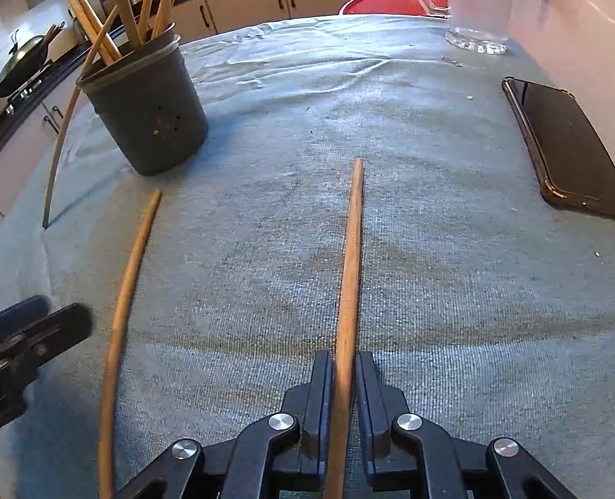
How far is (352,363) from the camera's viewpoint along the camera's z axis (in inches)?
4.70

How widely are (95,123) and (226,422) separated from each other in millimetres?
430

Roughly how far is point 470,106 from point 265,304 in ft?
0.69

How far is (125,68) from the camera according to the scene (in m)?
0.14

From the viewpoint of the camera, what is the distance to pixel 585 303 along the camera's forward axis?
109mm

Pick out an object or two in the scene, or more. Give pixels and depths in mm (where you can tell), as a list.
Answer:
- red basin (387, 4)
- wooden chopstick (349, 253): 148 mm
- black phone (568, 146): 157 mm
- dark grey utensil holder (147, 111): 176 mm

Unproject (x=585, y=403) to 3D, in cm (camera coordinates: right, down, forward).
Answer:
(12.2, 6.6, 8.4)

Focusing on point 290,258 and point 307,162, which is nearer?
point 290,258

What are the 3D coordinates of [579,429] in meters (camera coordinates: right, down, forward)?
(0.116, 0.076, 0.079)

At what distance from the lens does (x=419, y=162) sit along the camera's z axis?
0.578 ft

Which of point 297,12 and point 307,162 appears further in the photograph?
point 297,12

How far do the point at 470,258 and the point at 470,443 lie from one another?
94 mm

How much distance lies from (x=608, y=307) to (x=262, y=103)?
0.29m

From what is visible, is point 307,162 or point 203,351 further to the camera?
point 307,162

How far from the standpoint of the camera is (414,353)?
11.8 centimetres

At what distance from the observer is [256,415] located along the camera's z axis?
115 mm

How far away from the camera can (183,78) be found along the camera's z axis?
18.1cm

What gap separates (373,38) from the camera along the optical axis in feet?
1.00
